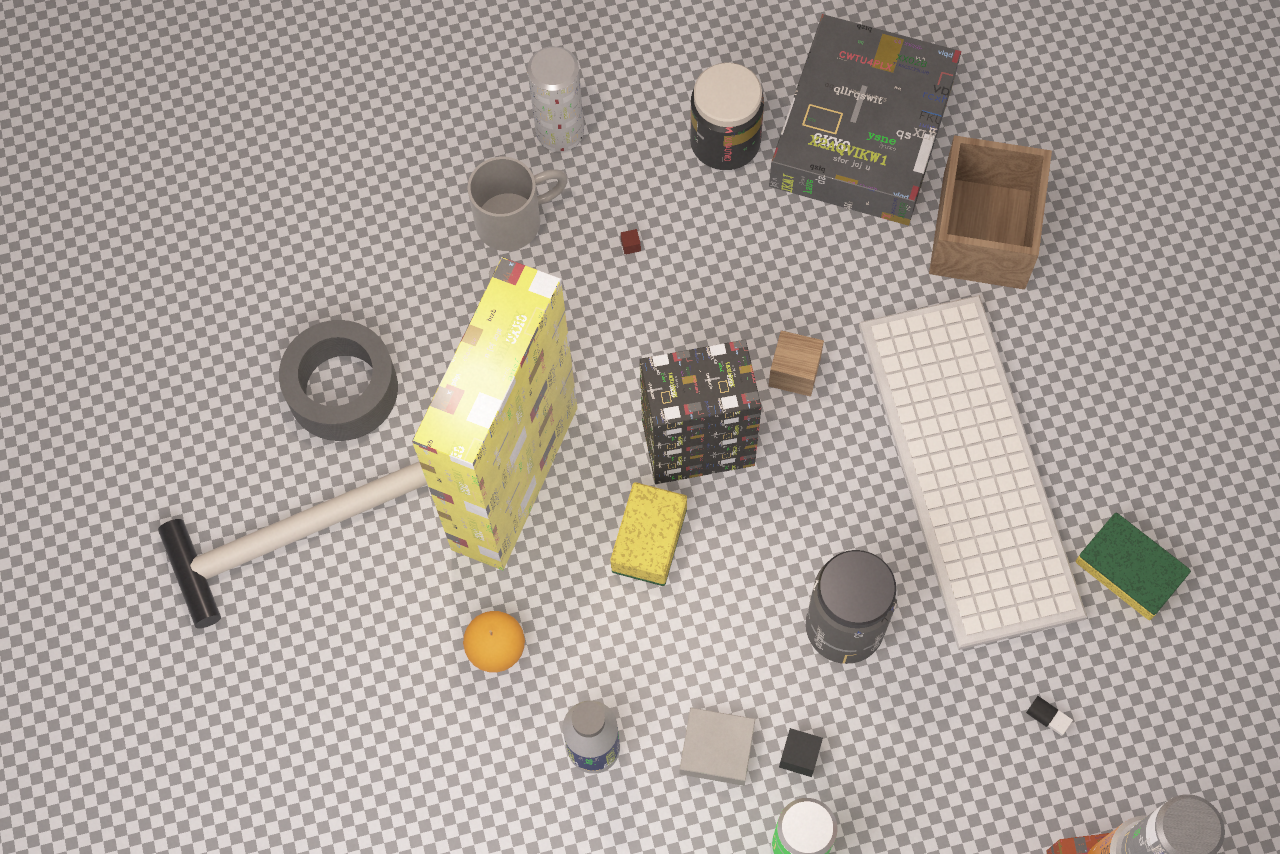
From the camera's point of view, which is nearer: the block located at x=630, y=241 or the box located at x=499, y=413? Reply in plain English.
The nearer one is the box.
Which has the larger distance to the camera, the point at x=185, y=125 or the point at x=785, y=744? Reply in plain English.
The point at x=185, y=125 is the more distant one.
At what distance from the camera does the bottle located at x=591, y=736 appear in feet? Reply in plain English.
I'd say 5.6 feet.
